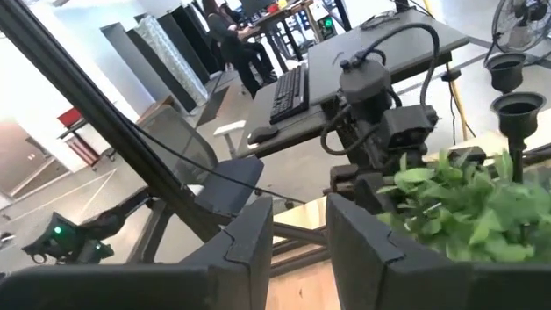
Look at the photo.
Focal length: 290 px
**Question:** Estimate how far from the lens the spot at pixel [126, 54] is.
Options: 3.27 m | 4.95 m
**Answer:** 4.95 m

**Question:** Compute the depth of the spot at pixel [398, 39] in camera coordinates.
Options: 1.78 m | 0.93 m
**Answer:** 0.93 m

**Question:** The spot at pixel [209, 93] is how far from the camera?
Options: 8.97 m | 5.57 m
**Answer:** 5.57 m

